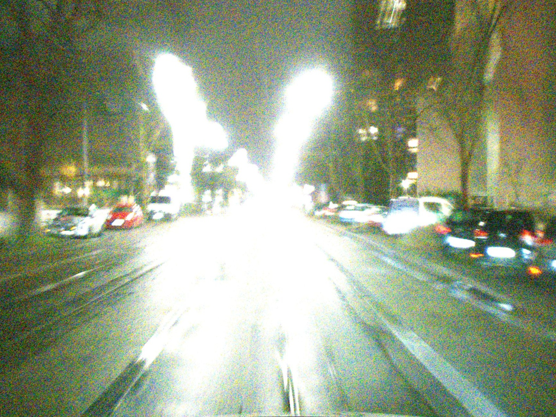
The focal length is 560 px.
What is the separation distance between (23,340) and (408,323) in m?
4.76

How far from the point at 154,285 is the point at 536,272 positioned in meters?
7.06

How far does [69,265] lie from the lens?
14194 mm

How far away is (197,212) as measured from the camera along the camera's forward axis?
218 feet

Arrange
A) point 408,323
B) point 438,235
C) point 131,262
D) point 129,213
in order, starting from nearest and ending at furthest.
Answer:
1. point 408,323
2. point 131,262
3. point 438,235
4. point 129,213

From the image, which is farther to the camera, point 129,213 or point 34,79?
point 129,213

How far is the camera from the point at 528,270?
10.2m

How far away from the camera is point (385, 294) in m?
9.67

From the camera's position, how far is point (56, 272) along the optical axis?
12.7 metres

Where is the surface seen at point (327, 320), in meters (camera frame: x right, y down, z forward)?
(0.65, 1.40, 7.34)

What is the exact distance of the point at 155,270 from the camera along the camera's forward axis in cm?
1304

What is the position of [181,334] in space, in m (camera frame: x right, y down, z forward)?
(-1.15, 1.43, 6.75)

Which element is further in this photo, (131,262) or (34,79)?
(34,79)

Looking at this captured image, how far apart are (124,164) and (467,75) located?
203 ft

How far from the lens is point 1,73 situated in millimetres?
20697

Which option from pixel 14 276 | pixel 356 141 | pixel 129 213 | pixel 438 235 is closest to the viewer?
pixel 14 276

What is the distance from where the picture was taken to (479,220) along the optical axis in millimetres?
12585

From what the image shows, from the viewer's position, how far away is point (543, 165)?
32.3 metres

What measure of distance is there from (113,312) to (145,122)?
3350 cm

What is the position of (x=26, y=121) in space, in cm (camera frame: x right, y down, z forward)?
(-1155, -382, 2604)

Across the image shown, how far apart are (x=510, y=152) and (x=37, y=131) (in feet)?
84.5

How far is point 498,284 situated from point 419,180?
140ft

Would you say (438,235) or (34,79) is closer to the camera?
(438,235)
